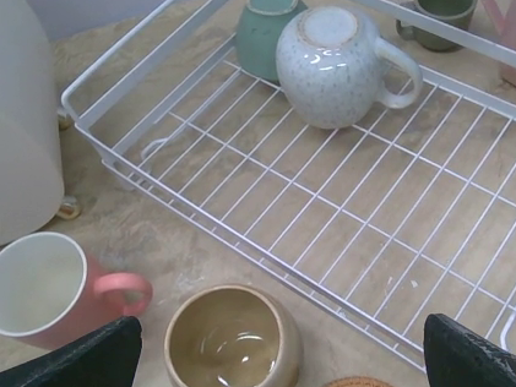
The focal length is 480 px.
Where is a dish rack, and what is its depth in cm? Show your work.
Pixel: (474, 210)
Edges: (278, 278), (421, 15)
Apparent size = √((421 − 278)² + (278 − 15)²) = 299 px
Real size ≈ 27.2 cm
Depth = focal length × real size ÷ apparent size = 480 × 27.2 ÷ 299 = 43.7 cm
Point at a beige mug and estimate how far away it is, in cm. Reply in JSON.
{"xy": [232, 352], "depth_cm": 39.1}
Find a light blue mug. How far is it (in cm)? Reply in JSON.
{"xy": [272, 5], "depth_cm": 44.8}
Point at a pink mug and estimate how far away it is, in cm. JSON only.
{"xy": [47, 293], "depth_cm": 39.3}
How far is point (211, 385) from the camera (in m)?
0.370
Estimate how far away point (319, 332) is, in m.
0.419
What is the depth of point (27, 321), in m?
0.373
